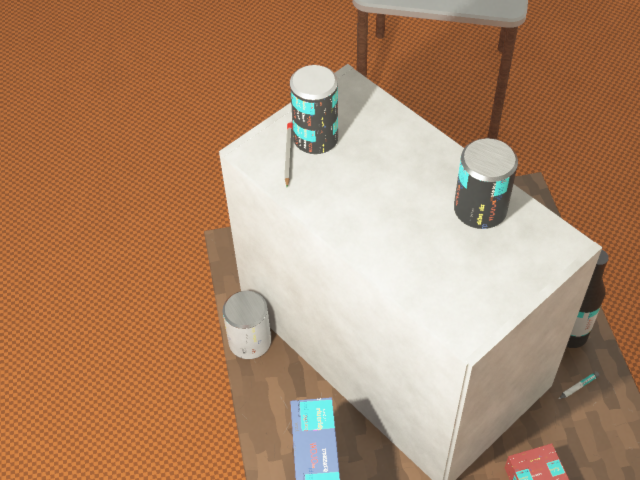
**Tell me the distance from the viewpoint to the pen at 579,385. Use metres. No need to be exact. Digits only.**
1.6

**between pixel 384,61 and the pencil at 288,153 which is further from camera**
pixel 384,61

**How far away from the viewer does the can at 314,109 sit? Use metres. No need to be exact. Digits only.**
1.3

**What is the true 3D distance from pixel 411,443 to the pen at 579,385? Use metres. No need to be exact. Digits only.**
0.3

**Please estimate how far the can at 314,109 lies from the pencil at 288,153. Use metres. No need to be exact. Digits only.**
0.1

